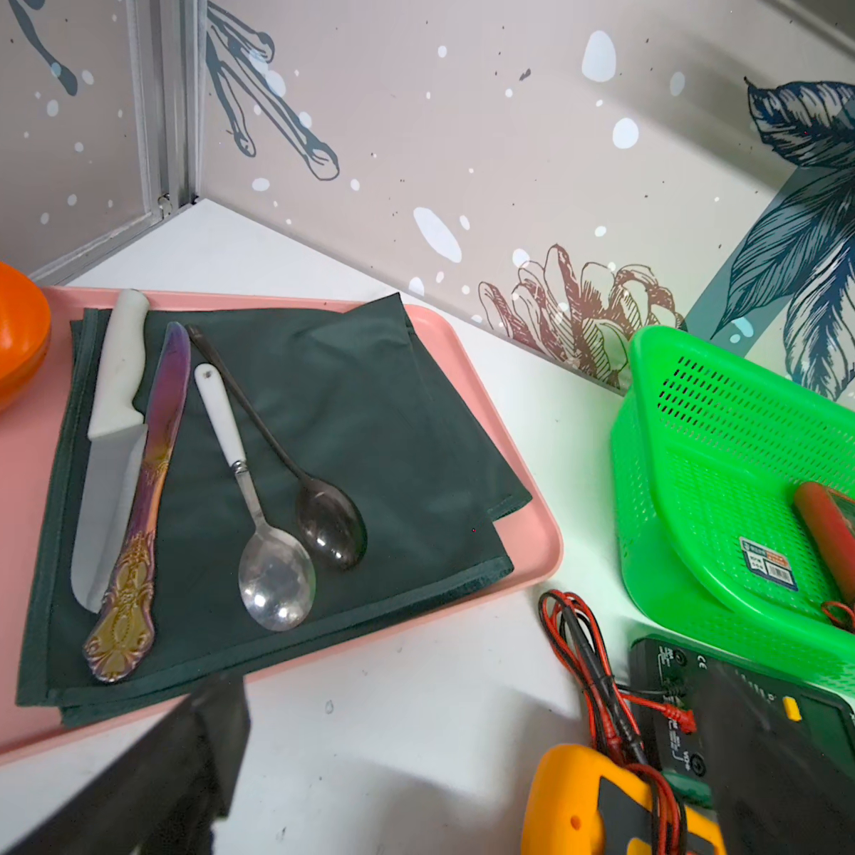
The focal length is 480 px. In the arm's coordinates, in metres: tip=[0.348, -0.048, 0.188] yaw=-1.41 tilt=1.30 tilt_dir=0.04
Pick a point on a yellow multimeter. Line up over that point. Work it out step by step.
Yellow multimeter: pixel (588, 814)
Spot straight below the gripper: (320, 831)
Gap right in the image: about 0.108 m
Gap up in the image: about 0.005 m
Image right, in the arm's axes = (cos(yaw), sin(yaw)) = (cos(-1.41), sin(-1.41)) = (0.160, -0.987)
Image up, in the arm's axes = (-sin(yaw), cos(yaw)) = (0.987, 0.160)
Move = gap right * image right + gap up * image up = 0.108 * (0.160, -0.987) + 0.005 * (0.987, 0.160) = (0.022, -0.106) m
New position = tip + move = (0.348, -0.048) + (0.022, -0.106) = (0.370, -0.154) m
Length of the move = sqrt(0.022^2 + (-0.106)^2) = 0.108 m
Lined up before the move (within 0.02 m)? 0.108 >= 0.02, so no
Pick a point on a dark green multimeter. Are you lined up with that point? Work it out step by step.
Dark green multimeter: pixel (664, 666)
Spot straight below the gripper: (320, 831)
Gap right in the image: about 0.188 m
Gap up in the image: about 0.079 m
Image right, in the arm's axes = (cos(yaw), sin(yaw)) = (cos(-1.41), sin(-1.41)) = (0.160, -0.987)
Image up, in the arm's axes = (-sin(yaw), cos(yaw)) = (0.987, 0.160)
Move = gap right * image right + gap up * image up = 0.188 * (0.160, -0.987) + 0.079 * (0.987, 0.160) = (0.108, -0.173) m
New position = tip + move = (0.348, -0.048) + (0.108, -0.173) = (0.456, -0.221) m
Length of the move = sqrt(0.108^2 + (-0.173)^2) = 0.204 m
Lined up (within 0.02 m)? 0.204 >= 0.02, so no
